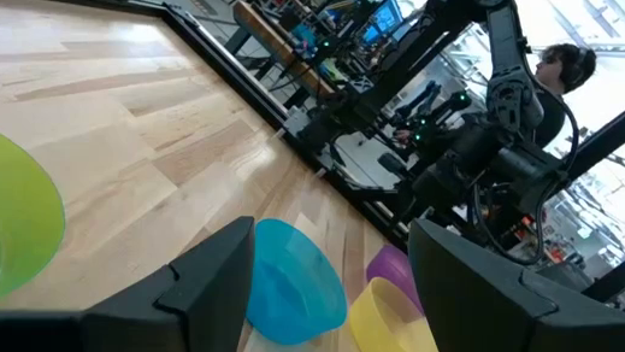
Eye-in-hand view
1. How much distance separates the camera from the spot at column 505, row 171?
49.5 centimetres, roughly.
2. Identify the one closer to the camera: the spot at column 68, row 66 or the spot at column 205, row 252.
Closer: the spot at column 205, row 252
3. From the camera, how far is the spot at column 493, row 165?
Maybe 51.2 centimetres.
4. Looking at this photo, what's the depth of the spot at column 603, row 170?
Around 433.4 centimetres.
